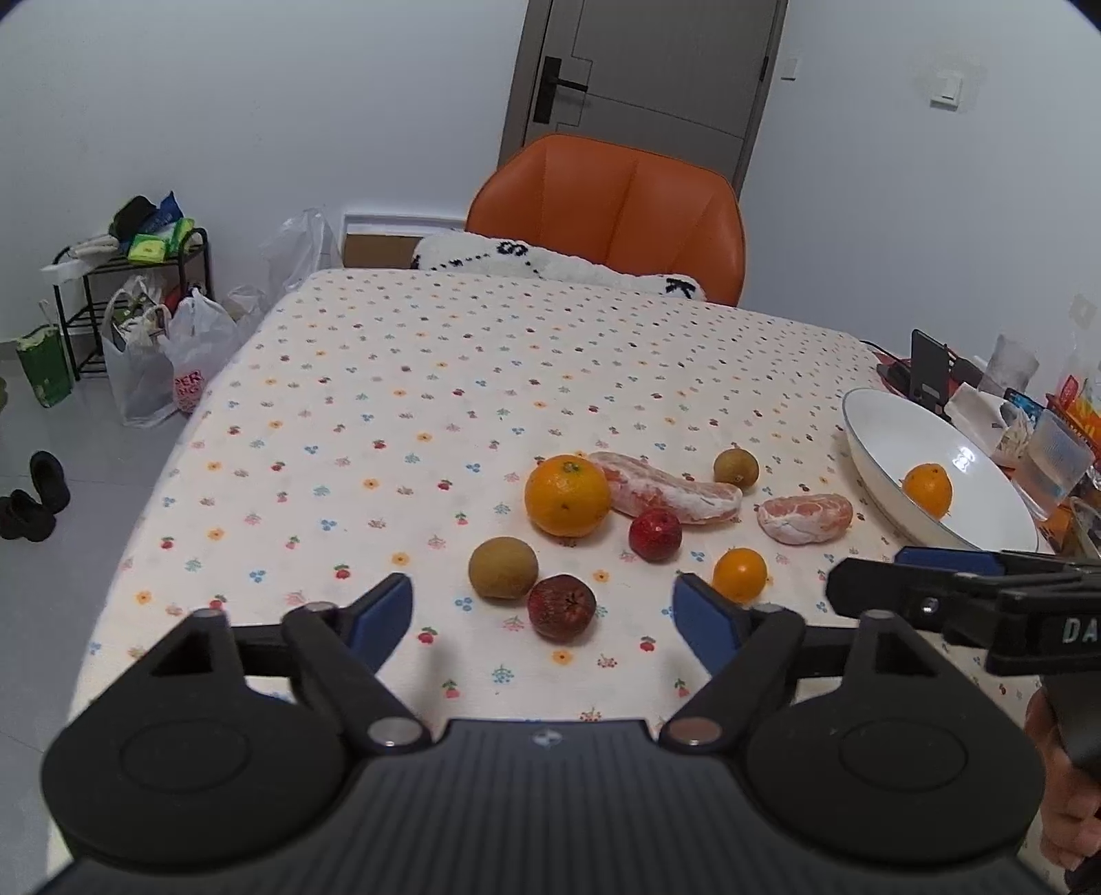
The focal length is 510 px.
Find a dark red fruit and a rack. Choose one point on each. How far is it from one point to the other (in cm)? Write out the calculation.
Dark red fruit: pixel (559, 604), depth ~ 18.5 cm
Rack: pixel (128, 265), depth ~ 113.7 cm
Difference in the image plane ~ 150.6 cm
Depth difference = 113.7 - 18.5 = 95.2 cm
Total distance = sqrt(difference in the image plane**2 + depth difference**2) = sqrt(150.6**2 + 95.2**2) = 178.2 cm
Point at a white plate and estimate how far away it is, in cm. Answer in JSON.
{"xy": [892, 433], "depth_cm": 37.0}
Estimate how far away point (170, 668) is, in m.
0.068
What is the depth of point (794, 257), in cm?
137.5
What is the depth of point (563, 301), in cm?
48.8
